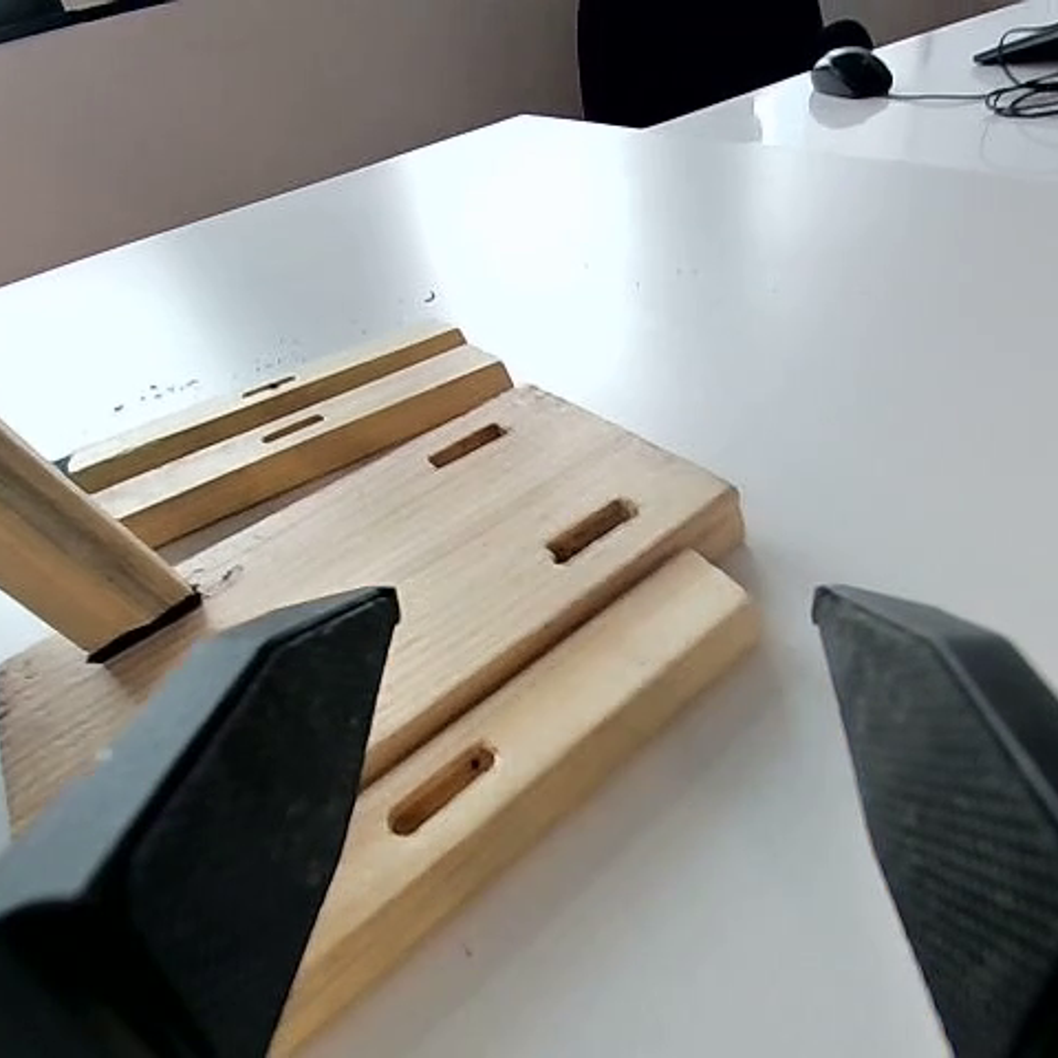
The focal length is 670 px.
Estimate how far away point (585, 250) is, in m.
0.502
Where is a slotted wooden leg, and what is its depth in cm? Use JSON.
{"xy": [12, 516], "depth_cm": 18.8}
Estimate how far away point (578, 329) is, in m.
0.403
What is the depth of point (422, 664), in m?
0.195
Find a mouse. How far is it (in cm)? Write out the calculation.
Position in the image: (849, 71)
Opposite edges: (812, 72), (889, 72)
Size in the image = 889 - 812 = 77 px
Physical size ≈ 8.3 cm
Depth = focal length · physical size / size in the image = 670 · 8.3 / 77 = 72.2 cm
